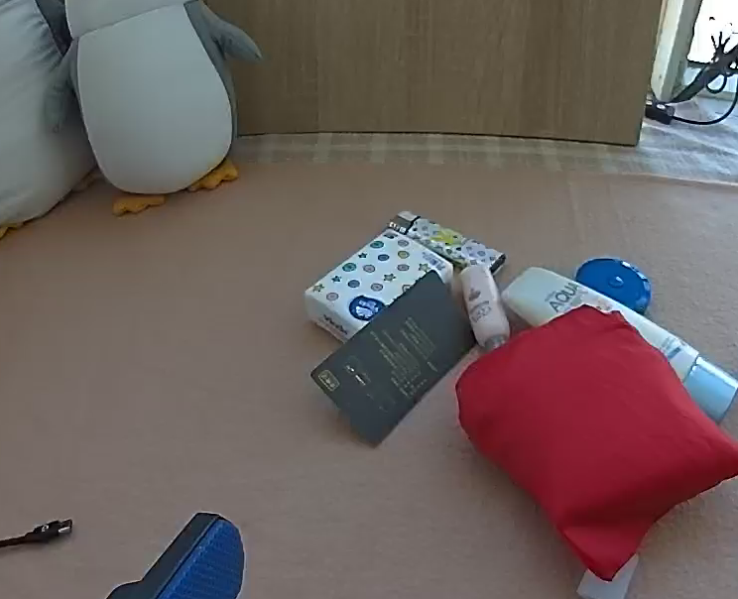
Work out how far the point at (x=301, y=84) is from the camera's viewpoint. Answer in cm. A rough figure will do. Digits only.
50
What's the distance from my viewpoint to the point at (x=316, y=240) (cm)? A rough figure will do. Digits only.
42
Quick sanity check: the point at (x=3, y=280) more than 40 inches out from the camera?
no
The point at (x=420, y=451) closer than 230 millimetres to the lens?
no
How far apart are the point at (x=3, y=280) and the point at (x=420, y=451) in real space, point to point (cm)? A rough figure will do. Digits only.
35
